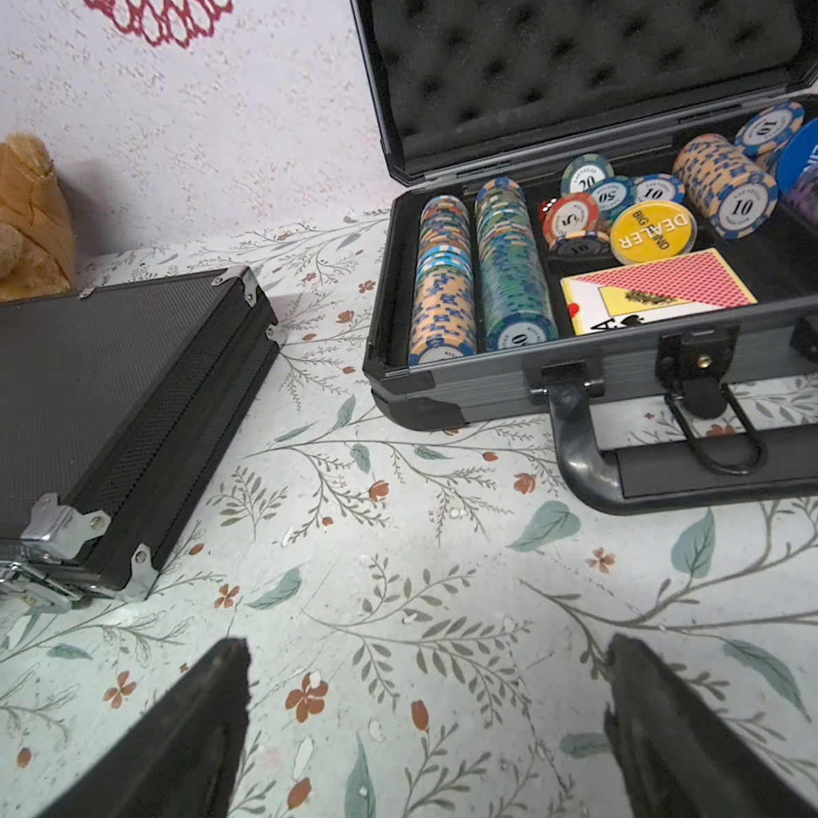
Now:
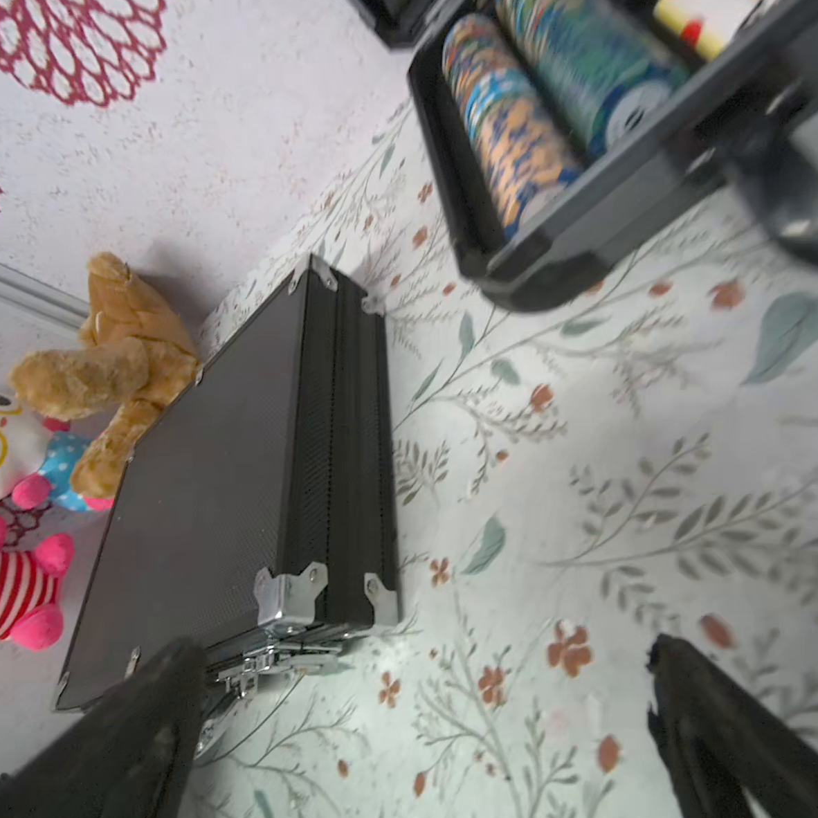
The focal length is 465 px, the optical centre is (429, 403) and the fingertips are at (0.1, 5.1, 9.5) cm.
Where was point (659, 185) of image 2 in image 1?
[515, 389]
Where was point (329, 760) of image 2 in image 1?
[10, 746]
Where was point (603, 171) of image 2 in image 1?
[485, 360]
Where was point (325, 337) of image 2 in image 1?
[220, 338]
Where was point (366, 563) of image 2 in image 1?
[147, 535]
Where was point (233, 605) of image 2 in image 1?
[3, 510]
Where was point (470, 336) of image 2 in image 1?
[347, 415]
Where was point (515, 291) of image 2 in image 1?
[396, 402]
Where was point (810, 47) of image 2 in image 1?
[613, 365]
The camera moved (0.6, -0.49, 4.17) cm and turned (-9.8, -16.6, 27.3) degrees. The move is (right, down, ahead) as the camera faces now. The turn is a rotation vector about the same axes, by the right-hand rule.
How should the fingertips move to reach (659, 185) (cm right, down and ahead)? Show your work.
In image 1: (515, 389)
Lens distortion: small, but non-square pixels can throw off triangulation
Depth by eye ≈ 16.9 cm
Right of the camera ≈ 8.4 cm
Down from the camera ≈ -7.4 cm
Offset = (right, down, depth) − fingertips = (8.4, -7.4, 16.9) − (0.1, 5.1, 9.5) = (8.3, -12.5, 7.4) cm
Between the fingers? no
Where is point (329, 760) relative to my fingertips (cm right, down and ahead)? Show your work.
In image 1: (10, 746)
Lens distortion: small, but non-square pixels can throw off triangulation
Depth by eye ≈ 22.4 cm
Right of the camera ≈ -4.8 cm
Down from the camera ≈ 16.1 cm
Offset = (right, down, depth) − fingertips = (-4.8, 16.1, 22.4) − (0.1, 5.1, 9.5) = (-4.9, 11.0, 12.9) cm
Between the fingers? no
